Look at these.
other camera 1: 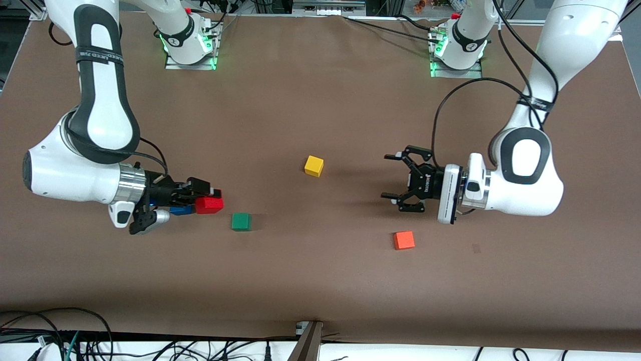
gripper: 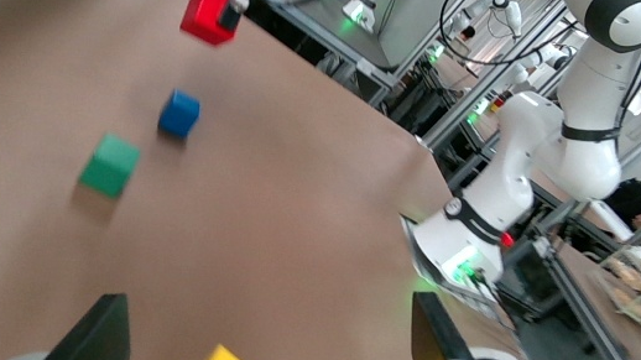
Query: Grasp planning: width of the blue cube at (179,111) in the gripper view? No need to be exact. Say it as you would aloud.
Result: Fifty-eight millimetres
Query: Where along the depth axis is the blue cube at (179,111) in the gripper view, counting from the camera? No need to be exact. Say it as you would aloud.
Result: Seven hundred eighty-four millimetres
